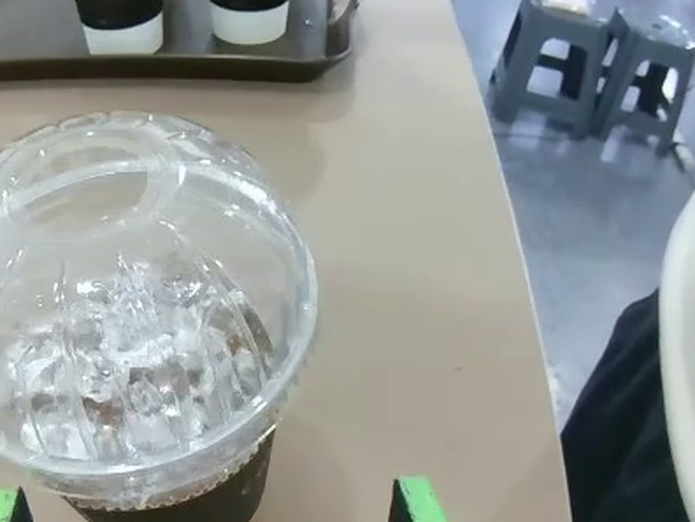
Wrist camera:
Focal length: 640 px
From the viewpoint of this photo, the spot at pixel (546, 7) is one hundred seventy-eight centimetres away.
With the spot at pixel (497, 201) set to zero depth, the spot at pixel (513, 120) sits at one hundred sixty-four centimetres.
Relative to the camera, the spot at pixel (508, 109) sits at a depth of two hundred two centimetres.
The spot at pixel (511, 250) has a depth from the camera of thirty-seven centimetres.
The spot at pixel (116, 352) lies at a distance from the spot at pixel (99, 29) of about forty centimetres.
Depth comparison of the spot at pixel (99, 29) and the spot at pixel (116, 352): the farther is the spot at pixel (99, 29).
